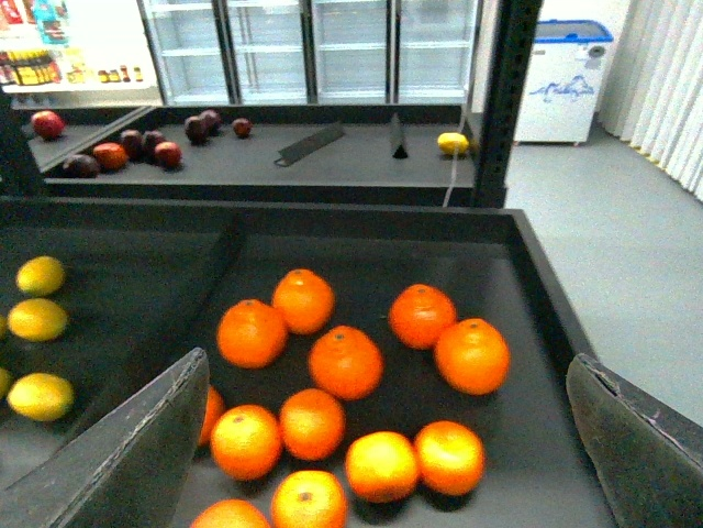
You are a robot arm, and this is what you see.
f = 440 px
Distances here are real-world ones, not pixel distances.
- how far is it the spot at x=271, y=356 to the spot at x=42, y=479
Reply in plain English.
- My estimate is 57.3 cm.
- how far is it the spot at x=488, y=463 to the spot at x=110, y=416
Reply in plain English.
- My estimate is 50.9 cm.
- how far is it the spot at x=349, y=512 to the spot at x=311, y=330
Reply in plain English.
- My estimate is 28.3 cm.
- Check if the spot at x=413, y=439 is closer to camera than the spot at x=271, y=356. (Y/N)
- Y
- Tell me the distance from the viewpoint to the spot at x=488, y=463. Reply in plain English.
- 50.0 cm or so.
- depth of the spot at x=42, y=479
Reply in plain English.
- It's 6.2 cm away.
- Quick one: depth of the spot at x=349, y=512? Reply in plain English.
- Looks like 45.5 cm.
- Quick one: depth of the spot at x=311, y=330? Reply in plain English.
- 68.1 cm.
